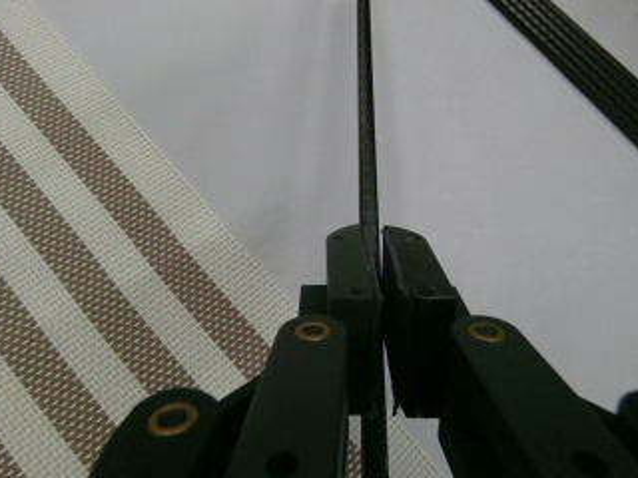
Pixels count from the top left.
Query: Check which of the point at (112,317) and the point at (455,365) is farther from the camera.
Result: The point at (112,317).
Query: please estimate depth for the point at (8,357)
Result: 4.9 inches.
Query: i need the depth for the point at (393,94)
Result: 6.8 inches.
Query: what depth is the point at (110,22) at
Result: 6.5 inches.
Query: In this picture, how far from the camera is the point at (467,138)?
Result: 6.8 inches.
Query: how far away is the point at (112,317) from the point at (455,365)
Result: 4.1 inches.
